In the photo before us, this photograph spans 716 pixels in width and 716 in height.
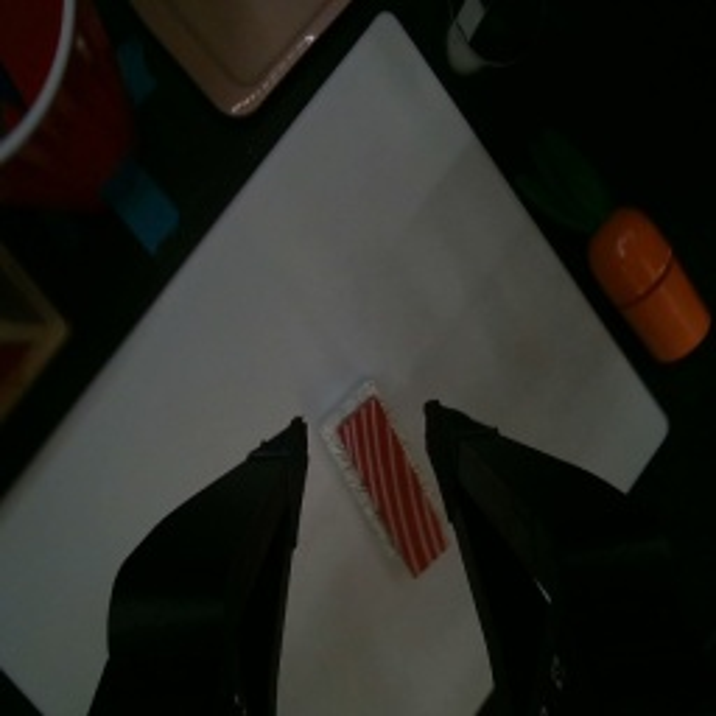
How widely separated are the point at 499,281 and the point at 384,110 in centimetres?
9.7

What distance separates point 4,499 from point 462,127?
29.5cm

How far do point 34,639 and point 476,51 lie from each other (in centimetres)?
34.8

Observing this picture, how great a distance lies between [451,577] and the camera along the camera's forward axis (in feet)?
0.860

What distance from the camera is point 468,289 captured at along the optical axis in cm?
25.2

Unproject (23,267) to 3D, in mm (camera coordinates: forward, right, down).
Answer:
(229, -177, -37)

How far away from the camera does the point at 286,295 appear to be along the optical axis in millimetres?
242

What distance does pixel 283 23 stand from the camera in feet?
0.770

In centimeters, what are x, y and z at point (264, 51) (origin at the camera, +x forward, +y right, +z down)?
(23.5, -5.1, -12.5)

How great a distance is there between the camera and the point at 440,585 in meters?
0.262

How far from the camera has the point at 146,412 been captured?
0.783 ft

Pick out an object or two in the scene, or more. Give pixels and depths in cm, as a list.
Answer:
- white board (337, 337): 24.6 cm

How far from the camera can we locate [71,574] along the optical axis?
0.239 m

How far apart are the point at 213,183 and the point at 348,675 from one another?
0.226 meters

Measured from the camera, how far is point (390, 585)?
0.847ft
